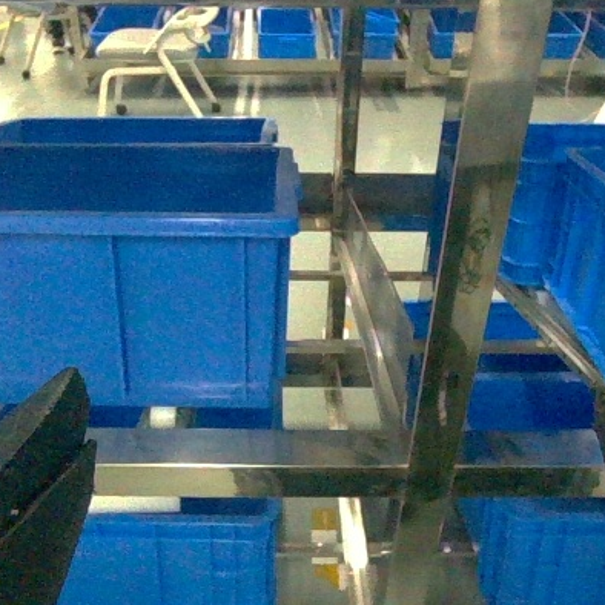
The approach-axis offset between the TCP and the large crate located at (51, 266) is 32 cm.
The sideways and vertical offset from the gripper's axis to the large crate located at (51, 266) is 19 cm left and 18 cm down.
